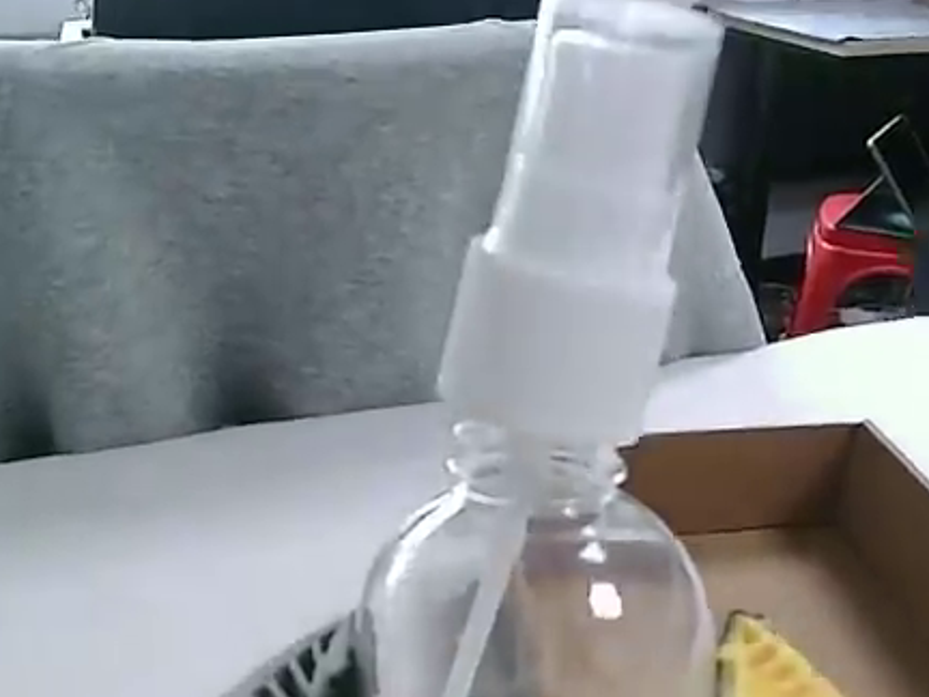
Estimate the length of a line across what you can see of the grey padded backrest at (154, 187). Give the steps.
Real size: about 18.7 cm
Edges: (151, 43), (161, 437)
Size in the image = sqrt((161 - 151)^2 + (437 - 43)^2) = 394 px
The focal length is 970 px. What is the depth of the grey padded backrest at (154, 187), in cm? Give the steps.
Depth = focal length * real size / size in the image = 970 * 18.7 / 394 = 46.0 cm
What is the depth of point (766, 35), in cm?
177.8
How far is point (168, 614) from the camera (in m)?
0.390
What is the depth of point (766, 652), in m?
0.112
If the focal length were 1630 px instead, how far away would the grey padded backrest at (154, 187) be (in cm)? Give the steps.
Depth = focal length * real size / size in the image = 1630 * 18.7 / 394 = 77.4 cm
